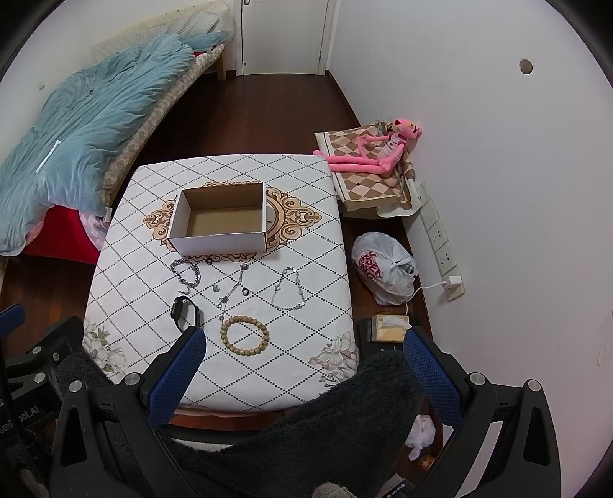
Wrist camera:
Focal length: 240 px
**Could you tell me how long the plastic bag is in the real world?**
31.9 cm

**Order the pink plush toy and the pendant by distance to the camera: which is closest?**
the pendant

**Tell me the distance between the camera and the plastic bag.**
77.1 cm

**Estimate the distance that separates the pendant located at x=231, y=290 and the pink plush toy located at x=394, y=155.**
75.3 cm

